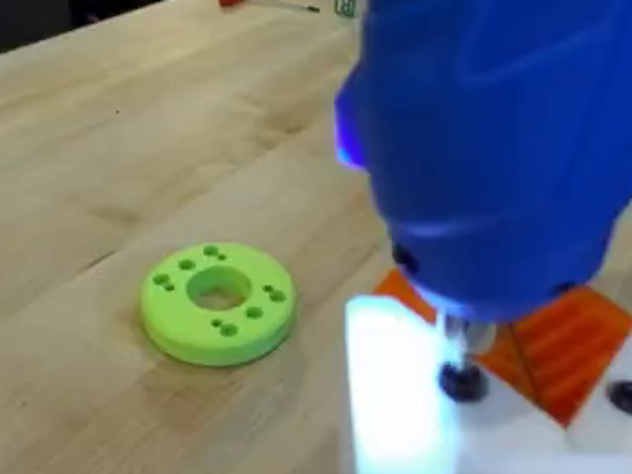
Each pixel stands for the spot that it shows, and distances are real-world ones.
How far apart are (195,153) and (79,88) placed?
0.16 meters

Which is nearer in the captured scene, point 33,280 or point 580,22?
point 580,22

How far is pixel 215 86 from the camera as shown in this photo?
2.097ft

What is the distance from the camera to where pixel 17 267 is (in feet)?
1.36

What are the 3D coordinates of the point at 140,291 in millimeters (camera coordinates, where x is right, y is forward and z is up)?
(-108, 408, -33)

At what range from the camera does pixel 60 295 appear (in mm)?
400

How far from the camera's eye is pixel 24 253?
0.43m

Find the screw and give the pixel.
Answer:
(462,380)

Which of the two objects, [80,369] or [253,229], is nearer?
[80,369]

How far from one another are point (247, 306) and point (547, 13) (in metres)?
0.32

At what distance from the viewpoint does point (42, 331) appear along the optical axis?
37.6 centimetres

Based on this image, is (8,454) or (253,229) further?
(253,229)

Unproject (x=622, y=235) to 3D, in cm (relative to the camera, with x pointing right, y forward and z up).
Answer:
(23.1, 49.9, 0.2)

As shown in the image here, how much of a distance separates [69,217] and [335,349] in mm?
213

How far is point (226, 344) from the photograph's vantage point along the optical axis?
13.94 inches

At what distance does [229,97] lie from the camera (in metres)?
0.62

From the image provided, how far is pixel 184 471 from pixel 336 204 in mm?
241

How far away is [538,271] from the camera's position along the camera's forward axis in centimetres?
9.4
